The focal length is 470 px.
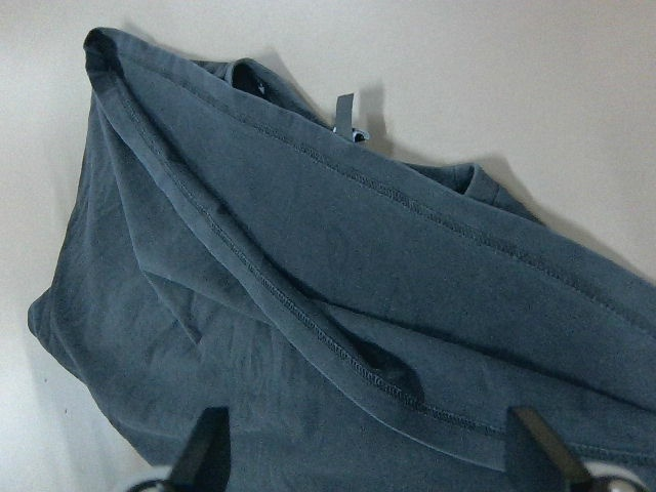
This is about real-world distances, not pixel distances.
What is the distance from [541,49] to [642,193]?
9.0cm

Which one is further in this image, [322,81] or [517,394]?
[322,81]

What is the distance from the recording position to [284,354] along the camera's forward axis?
35.1 centimetres

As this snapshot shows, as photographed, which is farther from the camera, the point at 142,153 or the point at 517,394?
the point at 142,153

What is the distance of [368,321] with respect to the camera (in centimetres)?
30.7

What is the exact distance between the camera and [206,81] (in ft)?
1.192

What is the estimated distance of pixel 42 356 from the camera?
55.5 cm

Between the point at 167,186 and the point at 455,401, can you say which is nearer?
the point at 455,401

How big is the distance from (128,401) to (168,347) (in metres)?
0.076

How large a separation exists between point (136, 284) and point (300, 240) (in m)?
0.189

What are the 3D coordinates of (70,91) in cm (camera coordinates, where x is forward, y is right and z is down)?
(49.4, -27.0, -15.9)

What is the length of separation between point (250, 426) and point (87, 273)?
23.6 cm

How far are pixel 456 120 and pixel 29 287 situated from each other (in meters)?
0.527

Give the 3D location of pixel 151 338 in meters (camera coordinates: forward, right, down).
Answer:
(0.431, -0.162, 0.086)

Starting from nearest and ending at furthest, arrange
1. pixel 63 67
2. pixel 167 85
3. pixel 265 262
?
1. pixel 265 262
2. pixel 167 85
3. pixel 63 67

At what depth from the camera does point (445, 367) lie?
278 millimetres

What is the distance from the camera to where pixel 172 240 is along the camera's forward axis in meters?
0.389

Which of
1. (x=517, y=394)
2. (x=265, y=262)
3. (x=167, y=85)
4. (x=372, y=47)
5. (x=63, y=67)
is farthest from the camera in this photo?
(x=63, y=67)

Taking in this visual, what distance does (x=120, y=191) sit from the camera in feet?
1.378

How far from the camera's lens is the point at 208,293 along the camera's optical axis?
375 mm

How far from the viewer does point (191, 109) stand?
374 millimetres

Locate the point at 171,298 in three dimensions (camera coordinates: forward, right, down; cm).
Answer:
(40.6, -13.5, 4.7)
